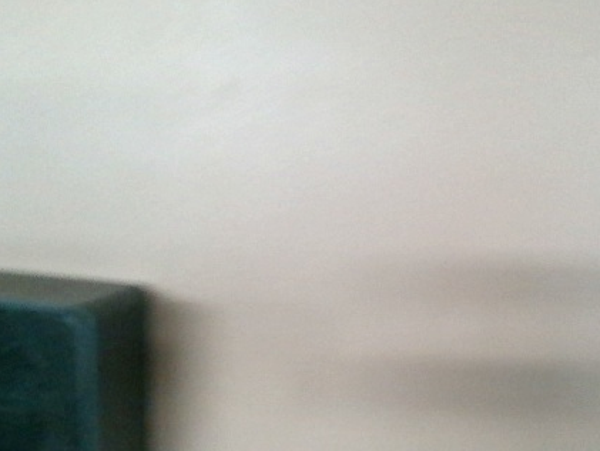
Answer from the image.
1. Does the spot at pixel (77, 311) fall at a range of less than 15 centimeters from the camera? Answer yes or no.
no
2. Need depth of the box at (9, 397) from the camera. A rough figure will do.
about 43 centimeters
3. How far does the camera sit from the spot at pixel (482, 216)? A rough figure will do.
about 37 centimeters
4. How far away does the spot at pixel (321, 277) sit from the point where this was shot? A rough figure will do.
about 39 centimeters
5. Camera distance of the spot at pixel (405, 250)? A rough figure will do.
about 38 centimeters
